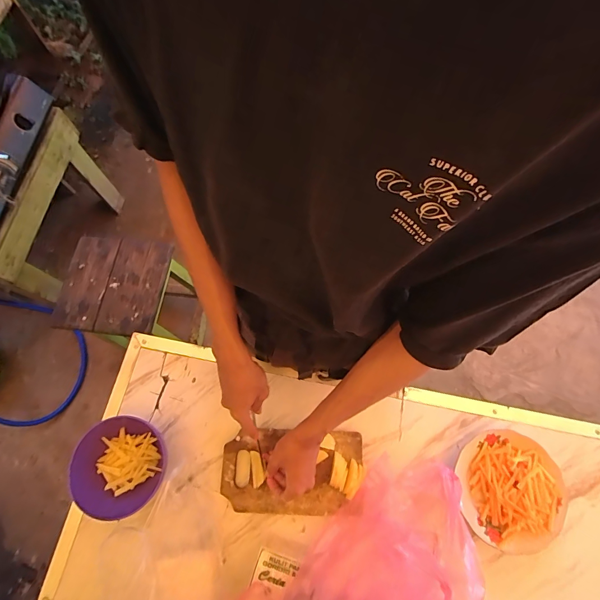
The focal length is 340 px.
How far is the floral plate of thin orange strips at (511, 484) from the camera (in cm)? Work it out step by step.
Opposite edges: (509, 429), (510, 554)
Physical size: about 21.3 cm
Size in the image = sqrt((510 - 509)^2 + (554 - 429)^2) = 125 px
Depth = focal length * physical size / size in the image = 340 * 21.3 / 125 = 57.9 cm
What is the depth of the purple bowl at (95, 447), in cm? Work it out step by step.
Opposite edges: (117, 416), (117, 520)
Physical size: about 17.8 cm
Size in the image = 520 - 416 = 104 px
Depth = focal length * physical size / size in the image = 340 * 17.8 / 104 = 58.2 cm
